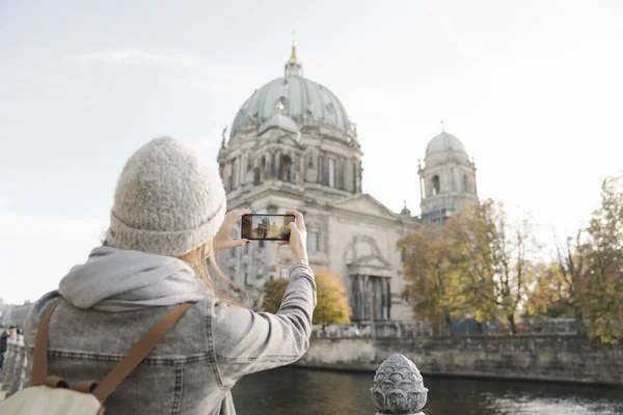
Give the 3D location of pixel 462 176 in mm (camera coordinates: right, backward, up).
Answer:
(17891, -58375, 3627)

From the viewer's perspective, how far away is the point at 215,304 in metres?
1.75

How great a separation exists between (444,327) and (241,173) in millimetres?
29275

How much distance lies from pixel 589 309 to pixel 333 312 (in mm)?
20669

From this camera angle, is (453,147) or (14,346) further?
(453,147)

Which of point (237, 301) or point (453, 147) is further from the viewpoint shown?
point (453, 147)

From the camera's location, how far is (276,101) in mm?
60031

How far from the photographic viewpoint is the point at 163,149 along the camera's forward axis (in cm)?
196

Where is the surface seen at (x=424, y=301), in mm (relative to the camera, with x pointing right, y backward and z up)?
(8742, -38250, -7292)

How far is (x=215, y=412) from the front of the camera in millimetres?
1891

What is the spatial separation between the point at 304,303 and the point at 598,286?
23765 millimetres

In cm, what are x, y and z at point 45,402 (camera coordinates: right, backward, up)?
(-80, -149, -59)

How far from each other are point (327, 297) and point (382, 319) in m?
12.0

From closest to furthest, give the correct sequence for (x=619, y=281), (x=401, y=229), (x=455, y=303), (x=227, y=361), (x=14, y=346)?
(x=227, y=361) < (x=14, y=346) < (x=619, y=281) < (x=455, y=303) < (x=401, y=229)

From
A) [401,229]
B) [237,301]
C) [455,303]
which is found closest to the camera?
[237,301]

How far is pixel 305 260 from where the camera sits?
2.42m

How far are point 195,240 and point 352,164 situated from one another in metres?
59.0

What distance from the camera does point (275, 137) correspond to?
5119 centimetres

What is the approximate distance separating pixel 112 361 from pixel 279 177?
4930 cm

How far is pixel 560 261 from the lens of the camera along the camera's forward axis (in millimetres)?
27406

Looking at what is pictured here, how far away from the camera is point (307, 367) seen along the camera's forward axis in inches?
1358

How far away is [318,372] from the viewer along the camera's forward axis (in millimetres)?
30812

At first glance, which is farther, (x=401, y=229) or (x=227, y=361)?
(x=401, y=229)
